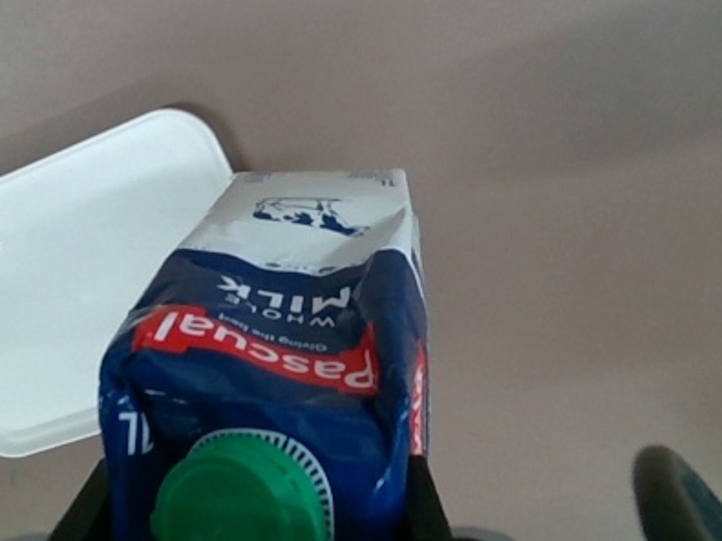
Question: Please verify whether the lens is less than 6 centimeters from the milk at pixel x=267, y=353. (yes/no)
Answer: no

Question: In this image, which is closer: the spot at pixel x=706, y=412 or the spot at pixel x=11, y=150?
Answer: the spot at pixel x=11, y=150

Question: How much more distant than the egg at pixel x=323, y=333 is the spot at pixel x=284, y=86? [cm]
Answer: I can't tell, because I don't see any egg.

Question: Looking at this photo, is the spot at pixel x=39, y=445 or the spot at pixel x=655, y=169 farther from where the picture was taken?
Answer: the spot at pixel x=39, y=445

